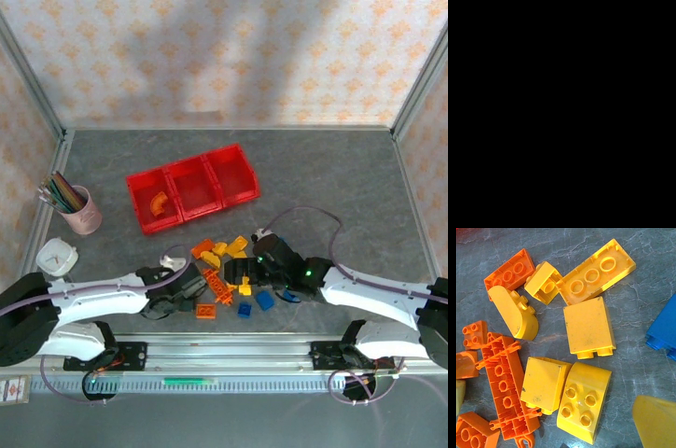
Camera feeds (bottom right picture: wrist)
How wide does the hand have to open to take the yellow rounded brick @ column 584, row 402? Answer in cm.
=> 3.3 centimeters.
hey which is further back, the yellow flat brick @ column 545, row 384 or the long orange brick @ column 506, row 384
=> The long orange brick.
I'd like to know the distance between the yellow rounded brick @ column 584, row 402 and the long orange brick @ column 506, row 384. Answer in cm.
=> 7.6 centimeters.
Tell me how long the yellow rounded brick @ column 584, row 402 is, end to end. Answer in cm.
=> 5.9 centimeters.
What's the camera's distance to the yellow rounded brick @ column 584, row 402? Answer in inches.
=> 5.5 inches.
